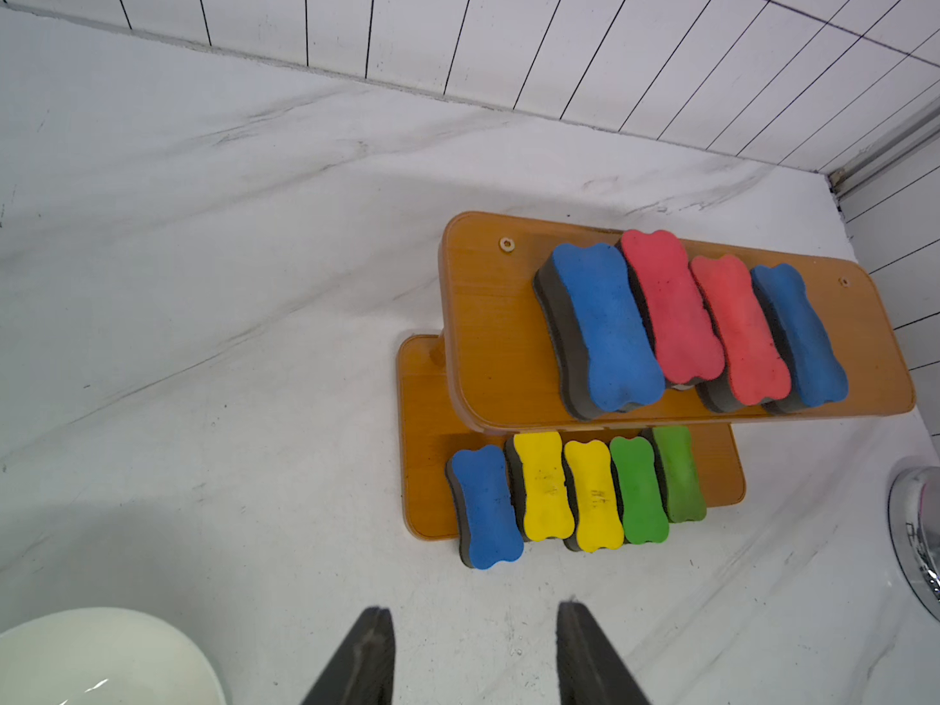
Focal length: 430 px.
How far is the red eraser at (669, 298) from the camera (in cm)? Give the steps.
Actual size ~ 6.8 cm
Edges: (644, 233), (700, 380)
Apparent size = sqrt((700 - 644)**2 + (380 - 233)**2) = 157 px
Distance = focal length * actual size / apparent size = 430 * 6.8 / 157 = 18.6 cm
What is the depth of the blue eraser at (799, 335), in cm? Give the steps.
Actual size ~ 7.2 cm
Edges: (791, 265), (809, 407)
Apparent size = sqrt((809 - 791)**2 + (407 - 265)**2) = 143 px
Distance = focal length * actual size / apparent size = 430 * 7.2 / 143 = 21.7 cm
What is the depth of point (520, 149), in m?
0.425
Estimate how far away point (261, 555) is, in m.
0.256
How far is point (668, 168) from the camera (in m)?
0.489
